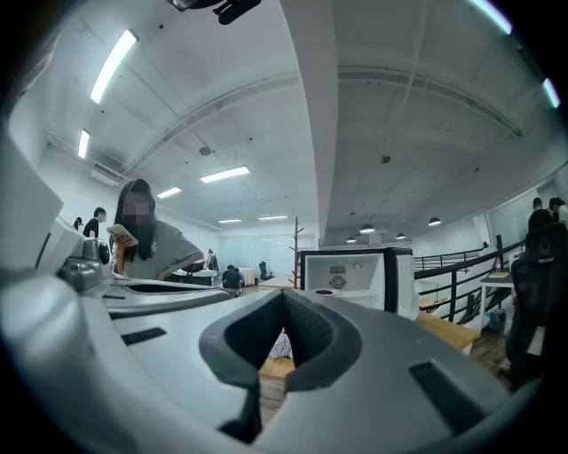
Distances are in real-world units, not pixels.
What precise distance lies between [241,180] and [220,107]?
2.315 m

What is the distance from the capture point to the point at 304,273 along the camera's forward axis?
1.916 feet

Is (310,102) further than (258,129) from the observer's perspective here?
No

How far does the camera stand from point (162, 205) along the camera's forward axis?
3.898 m

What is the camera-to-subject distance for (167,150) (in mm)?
2355

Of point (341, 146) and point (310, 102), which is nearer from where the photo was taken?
point (310, 102)

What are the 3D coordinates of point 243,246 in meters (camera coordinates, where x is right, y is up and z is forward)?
(-1.751, -0.968, 5.628)

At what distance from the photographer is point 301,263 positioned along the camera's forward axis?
601 mm

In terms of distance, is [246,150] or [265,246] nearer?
[246,150]

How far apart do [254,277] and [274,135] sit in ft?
15.636

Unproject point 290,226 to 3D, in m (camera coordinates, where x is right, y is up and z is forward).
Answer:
(0.282, -0.079, 5.623)

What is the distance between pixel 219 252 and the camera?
18.784ft

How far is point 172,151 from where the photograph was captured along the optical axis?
95.48 inches

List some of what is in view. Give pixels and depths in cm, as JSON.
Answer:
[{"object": "fridge", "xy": [355, 279], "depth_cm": 69.7}]

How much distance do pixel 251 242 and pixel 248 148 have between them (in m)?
3.893

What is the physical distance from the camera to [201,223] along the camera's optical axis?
17.648 feet

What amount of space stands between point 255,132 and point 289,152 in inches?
35.14

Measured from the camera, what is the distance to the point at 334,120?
797 millimetres
